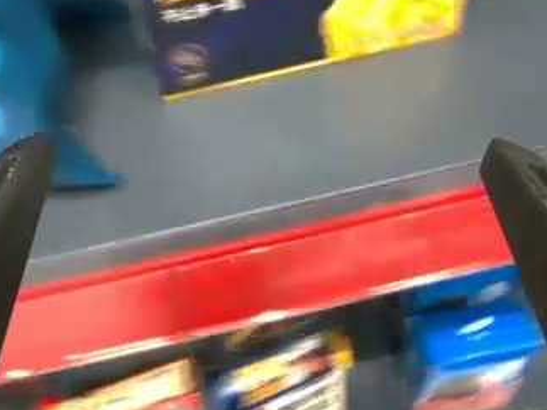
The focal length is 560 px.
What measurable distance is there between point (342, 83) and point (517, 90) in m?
0.084

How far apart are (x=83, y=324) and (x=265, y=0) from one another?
17.0 centimetres

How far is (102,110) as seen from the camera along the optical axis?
11.41 inches

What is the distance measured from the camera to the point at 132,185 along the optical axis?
256 mm

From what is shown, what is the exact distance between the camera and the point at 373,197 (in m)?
0.248

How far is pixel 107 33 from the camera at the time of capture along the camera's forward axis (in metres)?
0.334

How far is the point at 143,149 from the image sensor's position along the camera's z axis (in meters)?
0.271

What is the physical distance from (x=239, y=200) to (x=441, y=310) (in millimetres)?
358

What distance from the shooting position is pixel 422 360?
531 mm

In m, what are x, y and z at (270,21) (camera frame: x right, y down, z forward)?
(-0.002, -0.090, 0.270)

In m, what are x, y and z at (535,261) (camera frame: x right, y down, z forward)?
(0.049, 0.011, 0.109)

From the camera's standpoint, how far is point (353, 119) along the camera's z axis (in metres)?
0.275

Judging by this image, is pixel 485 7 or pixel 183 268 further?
pixel 485 7

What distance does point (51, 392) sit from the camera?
0.567 meters

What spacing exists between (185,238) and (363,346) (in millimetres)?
455

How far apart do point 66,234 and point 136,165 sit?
0.048 meters

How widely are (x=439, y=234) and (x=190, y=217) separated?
4.31 inches

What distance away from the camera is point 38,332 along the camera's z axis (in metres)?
0.235

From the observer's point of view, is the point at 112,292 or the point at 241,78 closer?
the point at 112,292

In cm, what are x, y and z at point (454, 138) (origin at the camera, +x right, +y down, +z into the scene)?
(8.3, -3.1, 26.5)

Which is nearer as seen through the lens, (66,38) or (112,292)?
(112,292)
